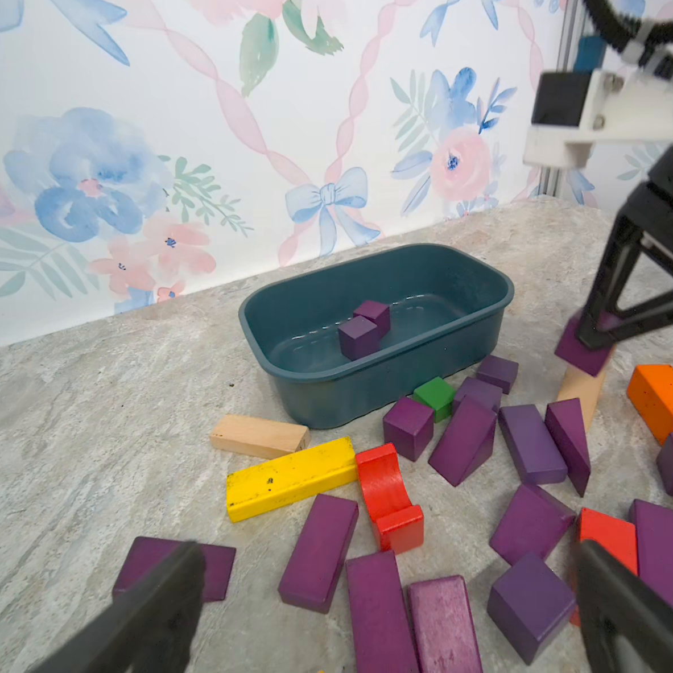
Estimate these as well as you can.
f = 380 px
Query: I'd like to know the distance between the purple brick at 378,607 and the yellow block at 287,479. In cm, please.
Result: 10.0 cm
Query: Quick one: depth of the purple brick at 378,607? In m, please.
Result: 0.199 m
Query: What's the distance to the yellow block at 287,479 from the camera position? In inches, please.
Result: 10.4 in
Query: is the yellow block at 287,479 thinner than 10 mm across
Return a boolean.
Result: false
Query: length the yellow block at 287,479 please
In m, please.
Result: 0.088 m
